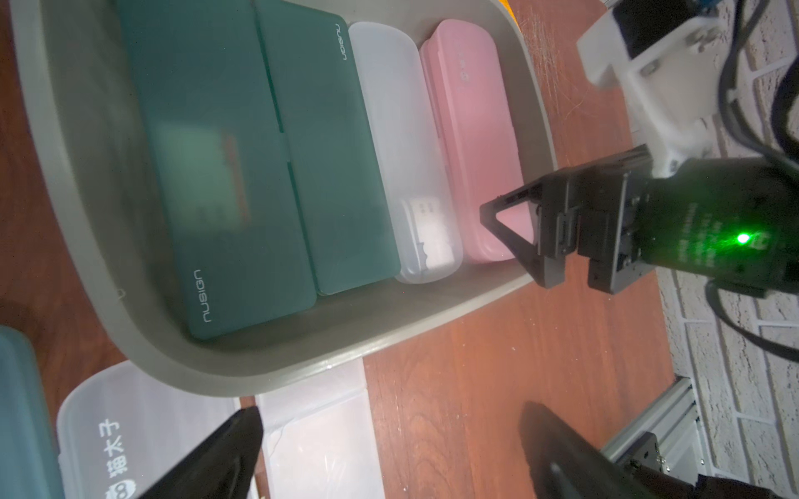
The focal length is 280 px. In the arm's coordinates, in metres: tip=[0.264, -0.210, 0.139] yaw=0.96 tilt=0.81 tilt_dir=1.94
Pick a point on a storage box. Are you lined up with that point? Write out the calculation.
Storage box: at (302, 367)
Where the gripper would land if lowered vertically: (333, 375)
Offset right in the image ≈ -0.016 m
Offset up in the image ≈ 0.006 m
Image right, in the arm's axes = (cos(yaw), sin(yaw)) = (cos(0.96), sin(0.96)) = (0.574, 0.819)
Image up, in the arm's axes = (-sin(yaw), cos(yaw)) = (-0.819, 0.574)
Move = offset right × image right + offset up × image up = -0.016 × (0.574, 0.819) + 0.006 × (-0.819, 0.574) = (-0.014, -0.010) m
Target = tip + move = (0.264, -0.210) + (-0.014, -0.010) = (0.250, -0.220) m
Length of the move = √((-0.014)² + (-0.010)²) = 0.017 m
Lined up (within 0.02 m)? 0.017 < 0.02, so yes
